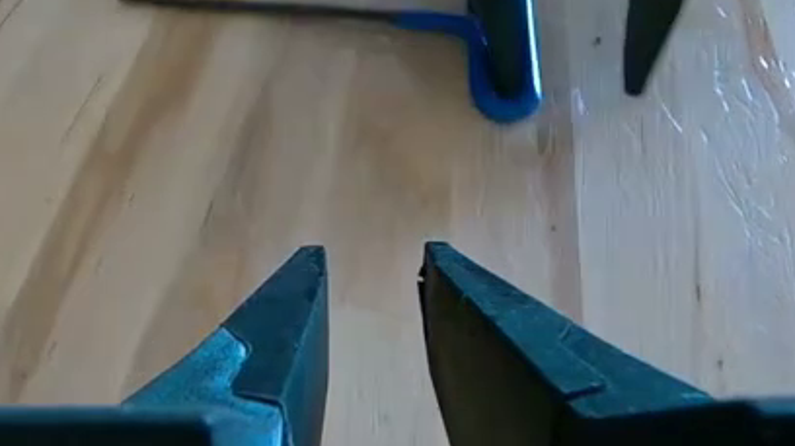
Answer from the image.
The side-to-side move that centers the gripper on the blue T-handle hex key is 6.0 cm right.
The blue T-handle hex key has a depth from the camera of 24.2 cm.
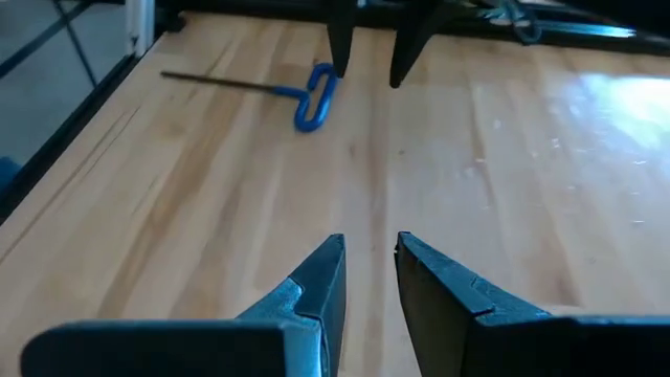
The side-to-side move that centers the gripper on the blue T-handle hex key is 4.4 cm left.
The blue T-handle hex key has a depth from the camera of 31.1 cm.
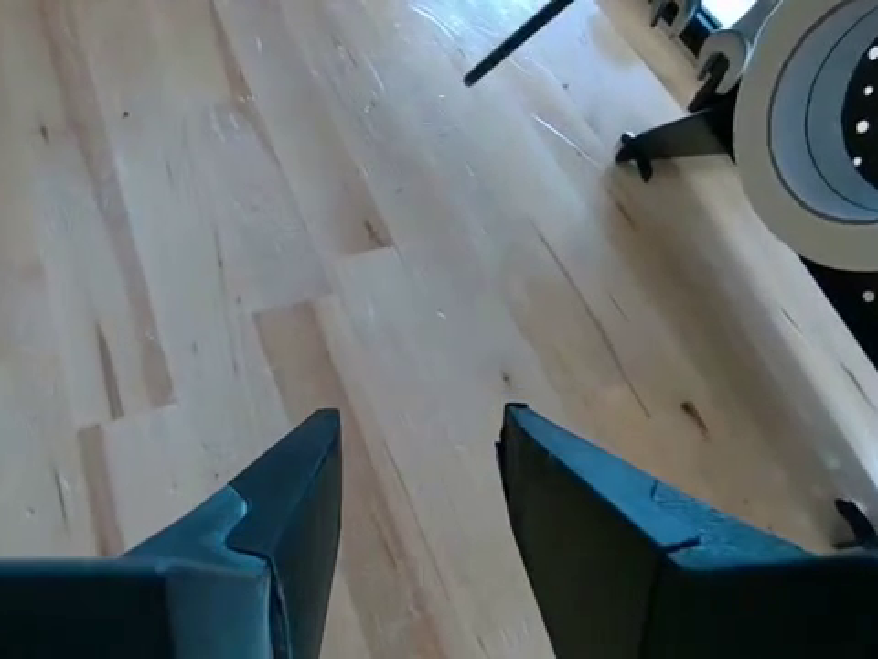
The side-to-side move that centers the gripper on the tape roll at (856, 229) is 17.3 cm right.
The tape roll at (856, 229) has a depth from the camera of 22.2 cm.
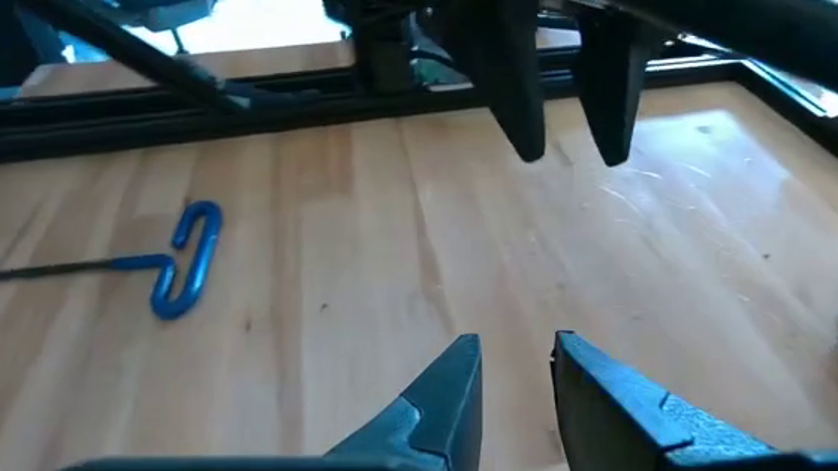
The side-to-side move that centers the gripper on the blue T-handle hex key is 19.4 cm left.
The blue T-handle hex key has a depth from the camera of 29.0 cm.
